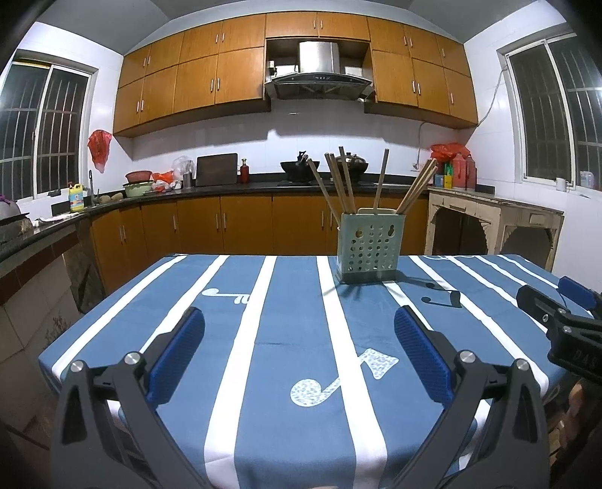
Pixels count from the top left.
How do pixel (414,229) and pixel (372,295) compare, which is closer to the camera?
pixel (372,295)

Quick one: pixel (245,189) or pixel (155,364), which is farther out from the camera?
pixel (245,189)

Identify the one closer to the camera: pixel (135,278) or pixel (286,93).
pixel (135,278)

